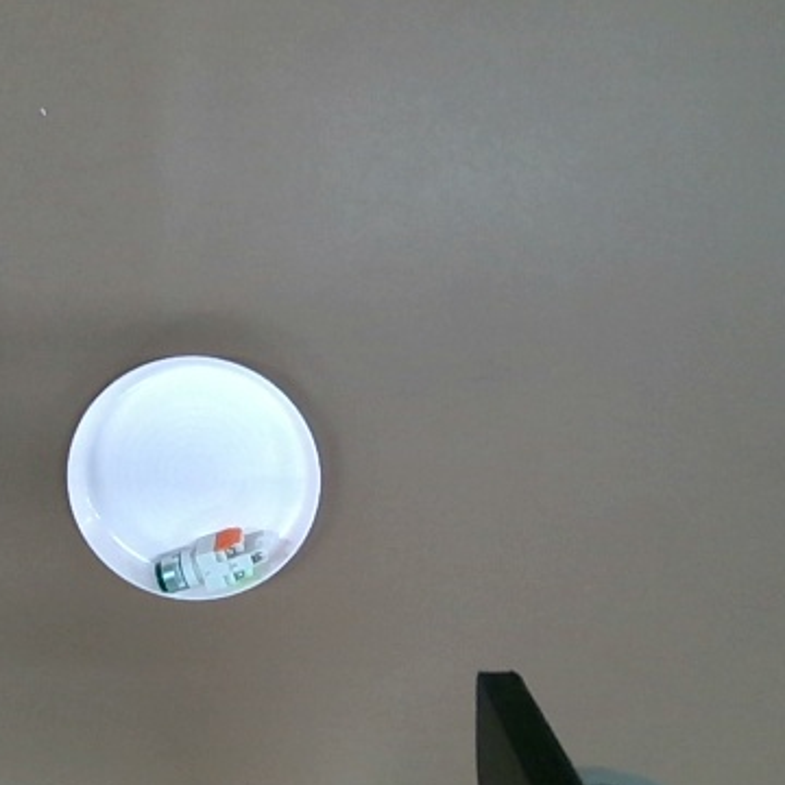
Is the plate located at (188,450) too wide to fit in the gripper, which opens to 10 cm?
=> yes
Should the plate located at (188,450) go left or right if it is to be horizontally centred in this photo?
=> right
